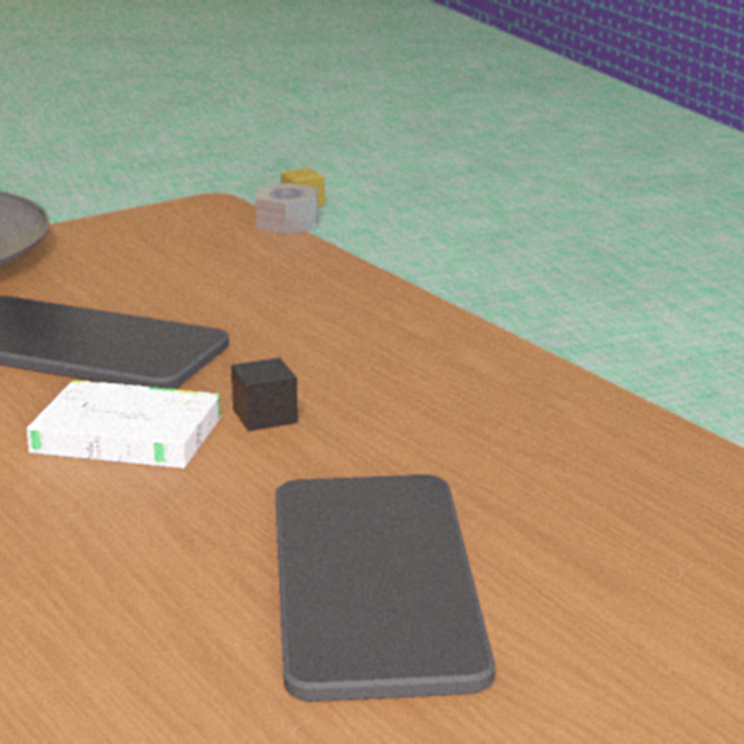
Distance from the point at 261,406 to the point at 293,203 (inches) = 11
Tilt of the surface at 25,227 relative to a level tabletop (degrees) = 22
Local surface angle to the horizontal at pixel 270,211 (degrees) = 90
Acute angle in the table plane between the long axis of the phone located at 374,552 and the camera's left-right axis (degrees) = 86
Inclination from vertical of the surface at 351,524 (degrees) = 90
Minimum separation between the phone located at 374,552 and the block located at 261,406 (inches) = 3
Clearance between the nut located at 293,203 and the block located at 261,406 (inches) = 10
